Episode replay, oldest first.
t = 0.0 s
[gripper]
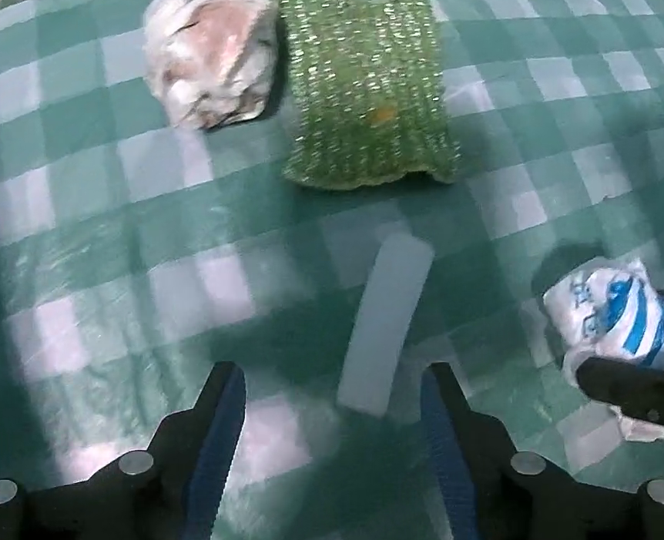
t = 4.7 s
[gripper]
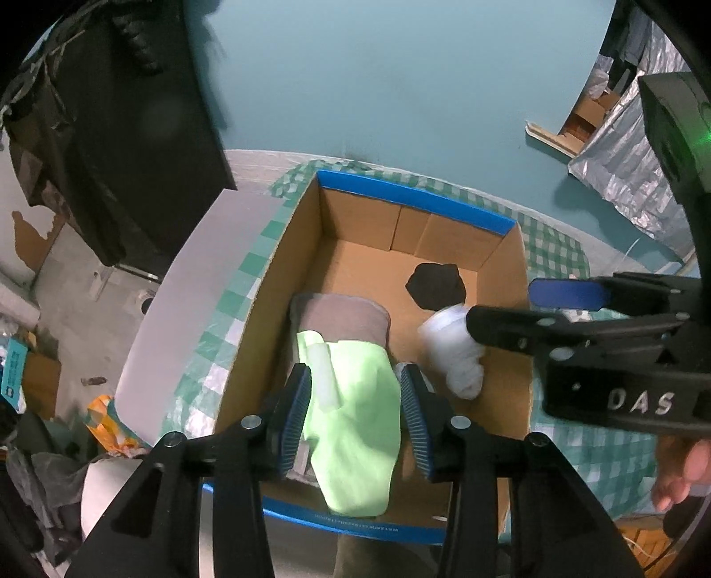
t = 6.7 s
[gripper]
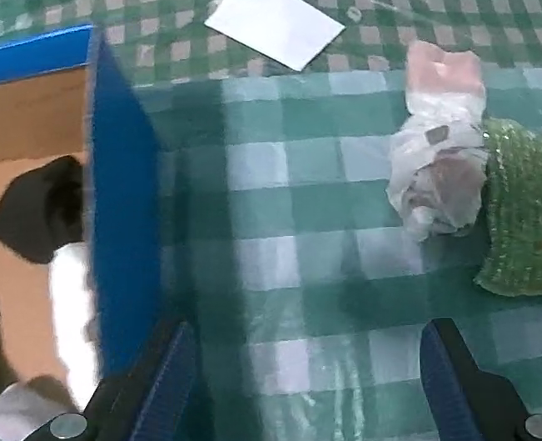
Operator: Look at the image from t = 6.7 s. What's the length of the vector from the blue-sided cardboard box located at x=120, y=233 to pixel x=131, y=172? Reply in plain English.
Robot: That's roughly 1.8 inches.
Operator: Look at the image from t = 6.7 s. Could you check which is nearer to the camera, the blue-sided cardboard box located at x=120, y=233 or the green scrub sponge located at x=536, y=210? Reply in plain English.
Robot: The blue-sided cardboard box is in front.
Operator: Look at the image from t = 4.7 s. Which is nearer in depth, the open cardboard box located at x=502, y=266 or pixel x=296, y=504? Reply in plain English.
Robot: That's pixel x=296, y=504.
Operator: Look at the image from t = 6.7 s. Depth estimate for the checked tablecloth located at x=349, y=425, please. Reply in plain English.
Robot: Its depth is about 10.0 inches.
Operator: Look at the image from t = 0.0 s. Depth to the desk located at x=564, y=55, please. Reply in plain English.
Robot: The desk located at x=564, y=55 sits about 9.2 inches away.
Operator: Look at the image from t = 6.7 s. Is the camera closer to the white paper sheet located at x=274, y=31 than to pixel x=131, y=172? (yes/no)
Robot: No
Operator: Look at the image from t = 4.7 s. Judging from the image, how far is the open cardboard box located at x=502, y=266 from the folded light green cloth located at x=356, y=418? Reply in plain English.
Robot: It's about 8.7 inches.
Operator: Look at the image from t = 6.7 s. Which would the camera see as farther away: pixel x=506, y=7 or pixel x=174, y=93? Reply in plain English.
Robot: Probably pixel x=506, y=7.
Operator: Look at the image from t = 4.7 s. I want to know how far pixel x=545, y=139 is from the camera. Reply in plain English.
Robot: Close to 20.9 inches.
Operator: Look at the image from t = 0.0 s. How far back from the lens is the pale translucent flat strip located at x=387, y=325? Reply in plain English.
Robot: That's 6.9 inches.
